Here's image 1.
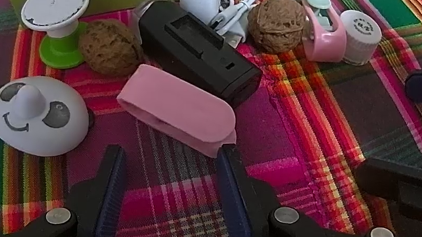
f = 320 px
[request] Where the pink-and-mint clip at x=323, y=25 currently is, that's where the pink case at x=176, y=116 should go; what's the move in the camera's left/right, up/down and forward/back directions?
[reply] 0.077 m right, 0.040 m up, 0.033 m forward.
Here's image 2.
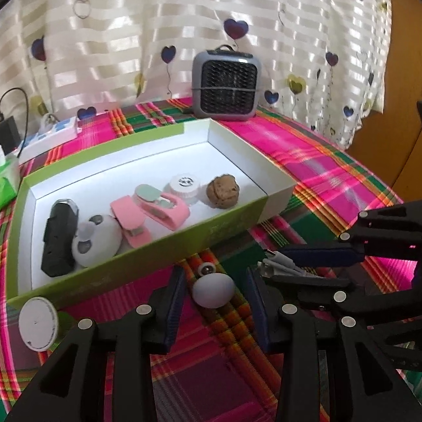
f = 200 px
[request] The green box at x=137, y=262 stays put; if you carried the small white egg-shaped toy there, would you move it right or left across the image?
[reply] Left.
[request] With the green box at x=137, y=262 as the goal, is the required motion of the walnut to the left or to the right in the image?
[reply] Left.
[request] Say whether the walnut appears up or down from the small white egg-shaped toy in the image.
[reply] Up.
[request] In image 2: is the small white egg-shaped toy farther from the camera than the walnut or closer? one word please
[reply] Closer.
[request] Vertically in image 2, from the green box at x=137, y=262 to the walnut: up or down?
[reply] Up.
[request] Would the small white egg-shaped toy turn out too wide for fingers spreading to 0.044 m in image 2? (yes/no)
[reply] No.
